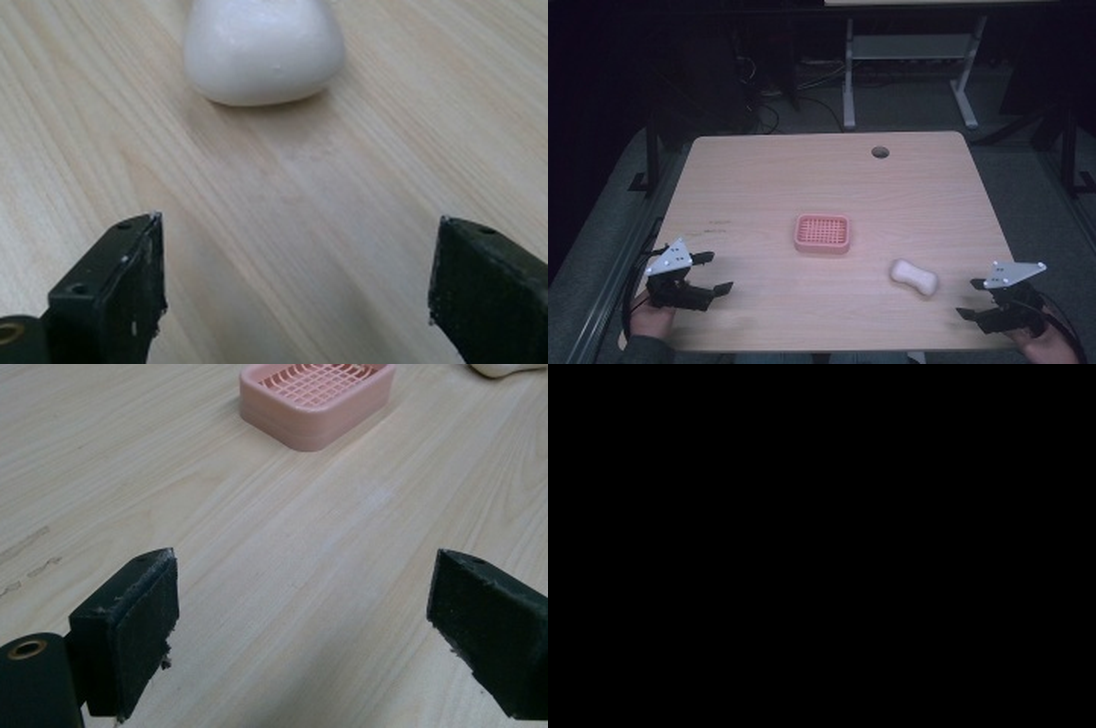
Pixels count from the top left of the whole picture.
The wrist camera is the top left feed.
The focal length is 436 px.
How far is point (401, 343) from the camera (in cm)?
12.6
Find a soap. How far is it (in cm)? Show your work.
Pixel: (263, 35)
Edge pixels: (184, 38), (343, 38)
Apparent size = 343 - 184 = 159 px
Real size ≈ 4.9 cm
Distance = focal length · real size / apparent size = 436 · 4.9 / 159 = 13.4 cm
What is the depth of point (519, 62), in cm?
16.2
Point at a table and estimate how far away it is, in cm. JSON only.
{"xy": [452, 121], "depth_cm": 15.2}
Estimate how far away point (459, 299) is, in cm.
8.6
